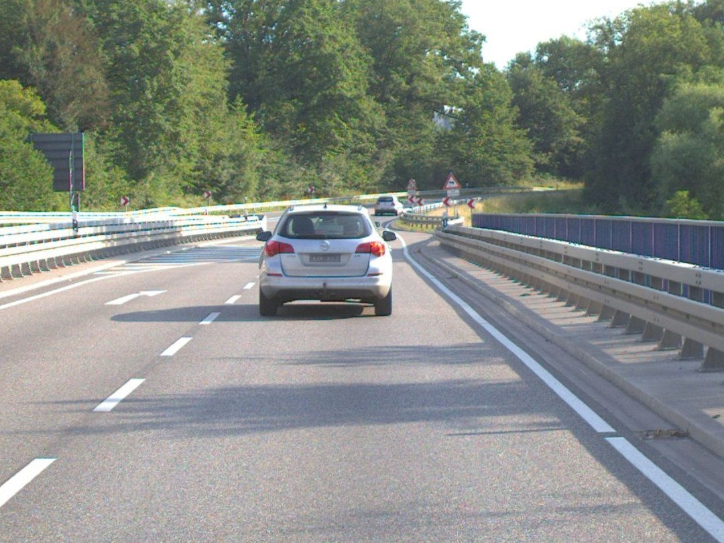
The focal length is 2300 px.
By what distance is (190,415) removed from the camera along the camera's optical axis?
15.6m

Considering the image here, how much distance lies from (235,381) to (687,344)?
491cm

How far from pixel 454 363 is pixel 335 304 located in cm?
922

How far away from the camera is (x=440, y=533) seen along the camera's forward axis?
10.5 m

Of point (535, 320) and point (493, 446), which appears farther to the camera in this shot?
point (535, 320)

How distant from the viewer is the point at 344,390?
17.6 meters

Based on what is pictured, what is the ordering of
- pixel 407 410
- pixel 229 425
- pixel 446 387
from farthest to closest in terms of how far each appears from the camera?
pixel 446 387
pixel 407 410
pixel 229 425

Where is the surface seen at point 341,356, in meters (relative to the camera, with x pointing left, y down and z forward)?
(0.18, 0.76, 20.55)

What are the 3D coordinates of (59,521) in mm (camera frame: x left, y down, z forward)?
(1396, 1148, 10637)

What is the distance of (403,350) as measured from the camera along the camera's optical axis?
70.6 feet

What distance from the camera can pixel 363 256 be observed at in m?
29.2

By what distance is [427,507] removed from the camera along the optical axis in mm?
11127

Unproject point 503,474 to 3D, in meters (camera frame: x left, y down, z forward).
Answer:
(-0.77, 1.10, 12.58)

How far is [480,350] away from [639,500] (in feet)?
32.9

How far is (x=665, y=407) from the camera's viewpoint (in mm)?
16131

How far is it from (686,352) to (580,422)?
491 centimetres

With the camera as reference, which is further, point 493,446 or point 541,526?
point 493,446

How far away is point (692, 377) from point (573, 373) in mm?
1637

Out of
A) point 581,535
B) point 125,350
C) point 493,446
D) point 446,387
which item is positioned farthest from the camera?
point 125,350

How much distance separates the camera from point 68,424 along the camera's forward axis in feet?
49.1

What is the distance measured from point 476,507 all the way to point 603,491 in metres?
0.93

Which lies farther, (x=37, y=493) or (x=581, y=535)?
(x=37, y=493)

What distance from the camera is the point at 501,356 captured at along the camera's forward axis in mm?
20900
